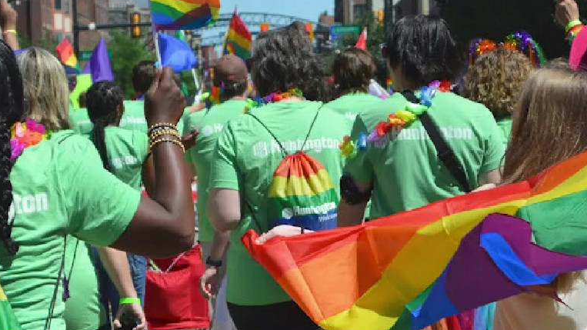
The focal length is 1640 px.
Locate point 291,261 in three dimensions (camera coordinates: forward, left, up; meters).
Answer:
(4.32, 0.00, -0.25)

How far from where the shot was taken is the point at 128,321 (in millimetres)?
6748

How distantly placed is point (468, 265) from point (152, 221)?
813mm

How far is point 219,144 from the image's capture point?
22.6 ft

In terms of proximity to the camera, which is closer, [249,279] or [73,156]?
[73,156]

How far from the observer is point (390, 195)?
6.36m

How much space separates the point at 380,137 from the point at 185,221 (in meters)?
2.48

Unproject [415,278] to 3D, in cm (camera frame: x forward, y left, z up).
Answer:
(420, -31, -29)

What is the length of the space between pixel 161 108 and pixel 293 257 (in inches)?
21.6

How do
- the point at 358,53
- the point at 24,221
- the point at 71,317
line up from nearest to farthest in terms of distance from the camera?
the point at 24,221, the point at 71,317, the point at 358,53

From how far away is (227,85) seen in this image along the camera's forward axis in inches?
367

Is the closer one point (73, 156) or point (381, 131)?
point (73, 156)

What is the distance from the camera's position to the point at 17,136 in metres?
4.00

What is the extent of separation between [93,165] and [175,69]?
1.13 meters

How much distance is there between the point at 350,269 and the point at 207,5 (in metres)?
2.12

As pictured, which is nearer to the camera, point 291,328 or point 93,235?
point 93,235

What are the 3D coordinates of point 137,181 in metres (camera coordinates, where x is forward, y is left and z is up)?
(8.74, 0.84, -0.09)

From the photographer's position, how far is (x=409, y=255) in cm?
421

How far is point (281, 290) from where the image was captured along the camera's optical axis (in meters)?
6.45

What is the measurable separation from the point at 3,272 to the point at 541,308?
143 centimetres

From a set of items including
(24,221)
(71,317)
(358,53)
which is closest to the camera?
(24,221)

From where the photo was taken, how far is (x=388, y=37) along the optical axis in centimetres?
668

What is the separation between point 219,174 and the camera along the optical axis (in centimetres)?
677
